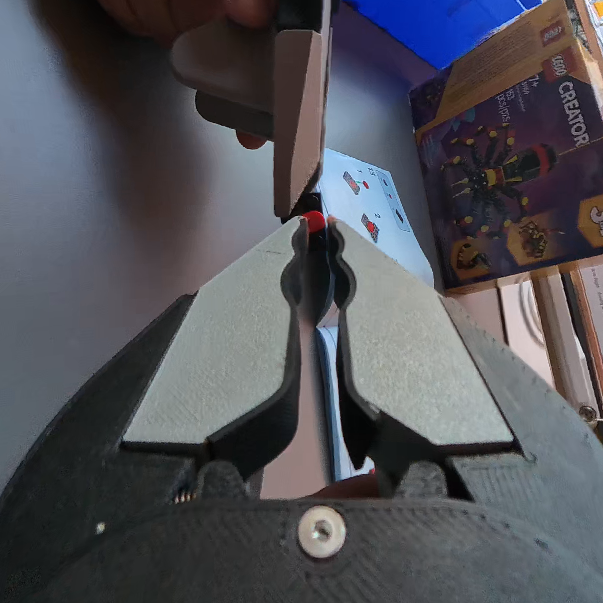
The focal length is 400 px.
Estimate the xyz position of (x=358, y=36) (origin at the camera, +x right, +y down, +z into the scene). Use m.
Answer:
(0.052, -0.243, 0.333)

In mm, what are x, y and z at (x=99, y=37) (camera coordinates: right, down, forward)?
(-98, -129, 184)

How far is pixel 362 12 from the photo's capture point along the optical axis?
33.9 cm

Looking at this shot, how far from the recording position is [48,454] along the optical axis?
67mm

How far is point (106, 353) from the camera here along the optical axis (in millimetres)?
166

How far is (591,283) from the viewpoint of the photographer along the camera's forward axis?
319 millimetres

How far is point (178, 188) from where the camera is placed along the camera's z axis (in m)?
0.197

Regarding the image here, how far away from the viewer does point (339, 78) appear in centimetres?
30.2

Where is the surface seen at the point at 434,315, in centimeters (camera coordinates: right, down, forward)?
(3.0, 0.2, 9.0)

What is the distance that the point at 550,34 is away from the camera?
268 millimetres

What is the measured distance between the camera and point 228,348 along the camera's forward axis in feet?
0.275

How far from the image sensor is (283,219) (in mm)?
154

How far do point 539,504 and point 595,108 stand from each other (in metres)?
0.299

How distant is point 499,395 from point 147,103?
0.204m

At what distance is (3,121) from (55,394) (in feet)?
0.355
